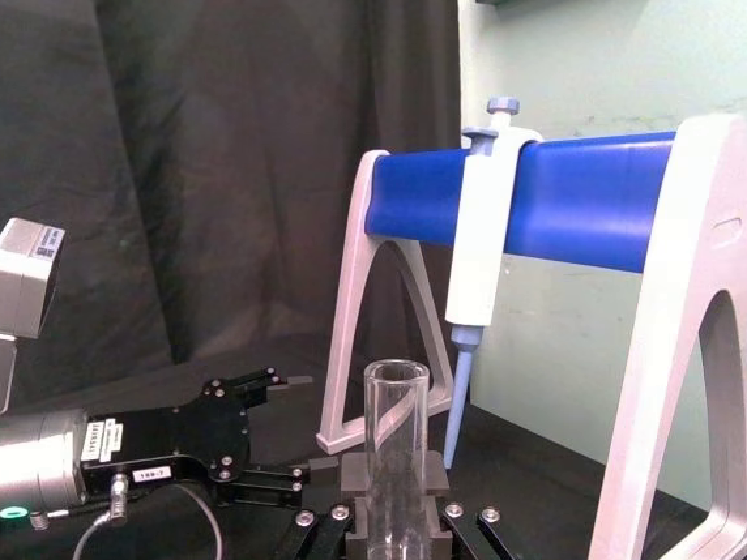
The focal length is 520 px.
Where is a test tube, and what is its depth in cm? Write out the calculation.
Location: (384, 550)
Edges: (368, 466), (425, 466)
Apparent span = 425 - 368 = 57 px
Physical span ≈ 1.6 cm
Depth = focal length * physical span / apparent span = 520 * 1.6 / 57 = 14.6 cm
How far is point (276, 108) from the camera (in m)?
0.74
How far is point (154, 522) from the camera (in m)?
0.41
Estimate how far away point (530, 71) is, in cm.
71.9
